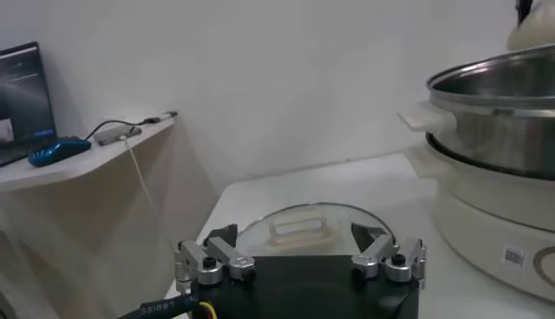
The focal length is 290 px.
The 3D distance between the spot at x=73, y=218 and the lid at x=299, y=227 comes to 832 mm.
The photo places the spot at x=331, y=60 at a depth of 663 mm.
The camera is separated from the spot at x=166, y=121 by 706 mm.
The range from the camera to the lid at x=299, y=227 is 437 mm.
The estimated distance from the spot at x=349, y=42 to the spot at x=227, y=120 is 352 mm.
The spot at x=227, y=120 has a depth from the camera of 741 mm.
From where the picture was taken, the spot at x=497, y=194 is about 285 mm away.
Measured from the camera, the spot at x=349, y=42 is 646 mm away.
